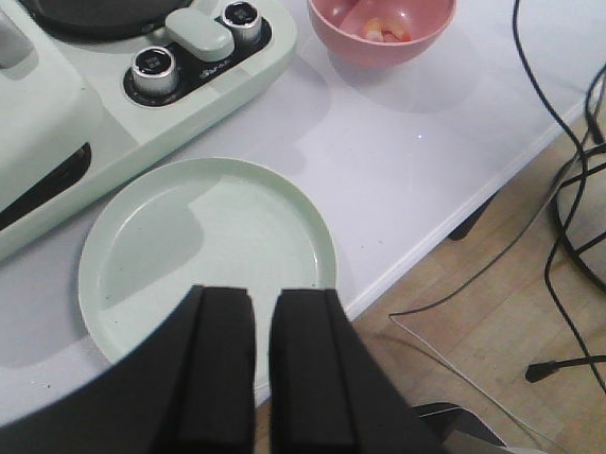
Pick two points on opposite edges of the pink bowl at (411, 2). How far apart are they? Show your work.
Actual span ≈ 12.1 cm
Edge pixels: (311, 20), (450, 20)
Span in the image = 450 - 311 = 139 px
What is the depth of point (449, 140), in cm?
46.3
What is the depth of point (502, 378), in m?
1.150
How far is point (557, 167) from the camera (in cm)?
143.8
